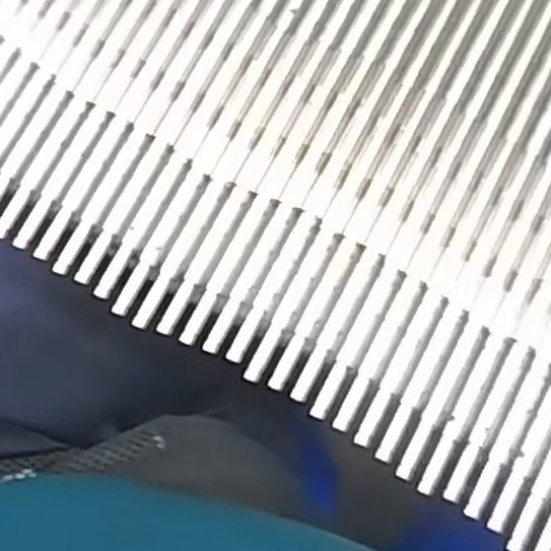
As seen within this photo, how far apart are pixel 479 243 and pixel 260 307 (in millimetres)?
96

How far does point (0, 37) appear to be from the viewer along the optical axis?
1.082ft

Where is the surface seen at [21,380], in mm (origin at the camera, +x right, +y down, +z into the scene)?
(-126, 52, 397)

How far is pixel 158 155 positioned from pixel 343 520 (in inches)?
6.45

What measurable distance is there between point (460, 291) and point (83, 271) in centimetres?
15.6

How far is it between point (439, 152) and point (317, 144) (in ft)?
0.172

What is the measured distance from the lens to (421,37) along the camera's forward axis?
0.356 meters

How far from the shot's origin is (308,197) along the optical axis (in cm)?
34.4

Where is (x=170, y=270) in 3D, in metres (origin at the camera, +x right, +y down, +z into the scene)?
(-0.044, -0.002, 0.335)

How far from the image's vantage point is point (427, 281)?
0.348 m

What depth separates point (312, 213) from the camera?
0.344 metres

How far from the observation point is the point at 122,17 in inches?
13.29

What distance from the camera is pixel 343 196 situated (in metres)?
0.347

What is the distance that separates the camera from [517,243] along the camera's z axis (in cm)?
35.4

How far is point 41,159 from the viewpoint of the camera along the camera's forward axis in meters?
0.330

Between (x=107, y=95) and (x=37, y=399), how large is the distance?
0.159m

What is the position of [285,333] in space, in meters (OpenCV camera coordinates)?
(0.003, 0.023, 0.339)

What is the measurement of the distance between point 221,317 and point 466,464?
11.1 cm
